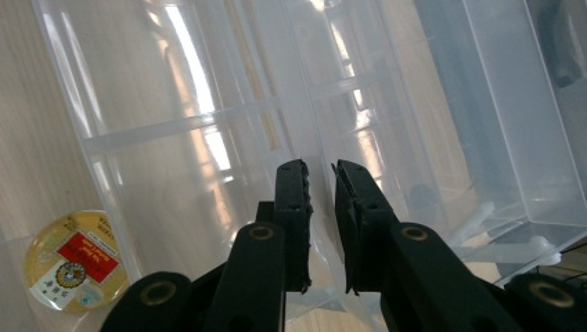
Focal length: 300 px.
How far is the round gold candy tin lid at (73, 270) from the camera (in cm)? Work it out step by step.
Physical span ≈ 6.6 cm
Edges: (57, 220), (86, 309)
Apparent span = √((86 - 57)² + (309 - 220)²) = 94 px
Distance from the camera = focal length · physical span / apparent span = 300 · 6.6 / 94 = 21.1 cm
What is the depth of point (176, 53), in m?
0.267
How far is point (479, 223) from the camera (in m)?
0.359
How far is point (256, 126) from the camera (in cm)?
28.7
